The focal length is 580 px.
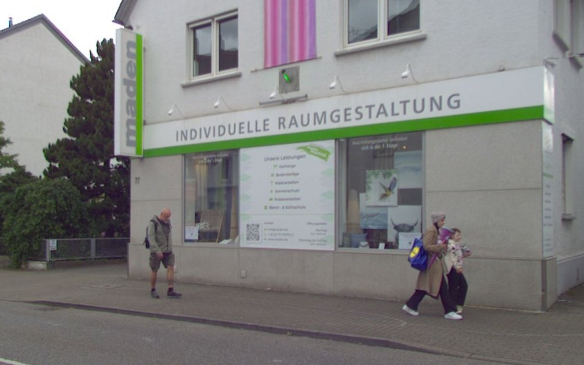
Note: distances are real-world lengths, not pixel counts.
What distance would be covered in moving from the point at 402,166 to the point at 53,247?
11288mm

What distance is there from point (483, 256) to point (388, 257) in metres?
1.64

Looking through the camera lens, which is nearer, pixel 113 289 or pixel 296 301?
pixel 296 301

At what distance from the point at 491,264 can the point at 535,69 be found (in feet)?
10.2

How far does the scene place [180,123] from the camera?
13939mm

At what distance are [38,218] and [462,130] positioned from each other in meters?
12.9

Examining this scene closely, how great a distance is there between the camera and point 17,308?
1049 cm

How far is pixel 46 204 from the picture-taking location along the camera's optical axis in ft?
58.4

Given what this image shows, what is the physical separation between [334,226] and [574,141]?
5.12 meters

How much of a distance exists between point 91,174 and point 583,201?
14271 mm

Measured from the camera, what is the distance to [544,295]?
9.53 meters

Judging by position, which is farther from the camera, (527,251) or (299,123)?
(299,123)

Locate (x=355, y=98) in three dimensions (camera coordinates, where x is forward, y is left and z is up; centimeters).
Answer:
(1147, -118, 156)

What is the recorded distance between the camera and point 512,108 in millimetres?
9983

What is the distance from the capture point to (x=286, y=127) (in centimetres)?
1222

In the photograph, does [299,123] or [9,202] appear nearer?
[299,123]

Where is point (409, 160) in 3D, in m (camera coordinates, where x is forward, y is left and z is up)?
(11.37, -2.17, 0.39)

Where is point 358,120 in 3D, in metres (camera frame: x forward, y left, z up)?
(11.39, -1.24, 1.15)

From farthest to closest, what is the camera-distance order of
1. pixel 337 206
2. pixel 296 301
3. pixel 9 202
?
1. pixel 9 202
2. pixel 337 206
3. pixel 296 301

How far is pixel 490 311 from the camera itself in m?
9.59

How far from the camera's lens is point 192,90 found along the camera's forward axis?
45.5ft

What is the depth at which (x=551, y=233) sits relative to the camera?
9.76m

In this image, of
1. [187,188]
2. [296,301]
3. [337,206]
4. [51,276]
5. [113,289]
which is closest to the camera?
[296,301]
